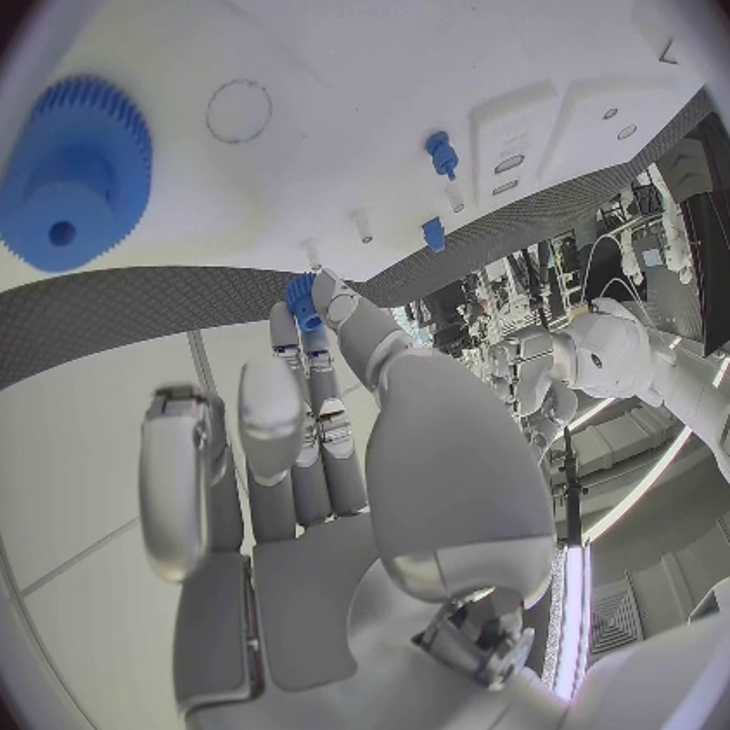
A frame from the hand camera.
Input: Let me check the distance from the surface at (275, 213) to the surface at (191, 296). Give it in meters. Digits only.
Output: 0.099
Input: Between the surface at (447, 203) and the surface at (203, 246), which is further from where the shot was taken?
Output: surface at (447, 203)
Input: Which sits further from the lens, the surface at (191, 296) or the surface at (275, 213)?
Output: surface at (191, 296)
Input: Can you tell how far the surface at (206, 241) is from the camera in meters? Digits only.
Output: 0.112
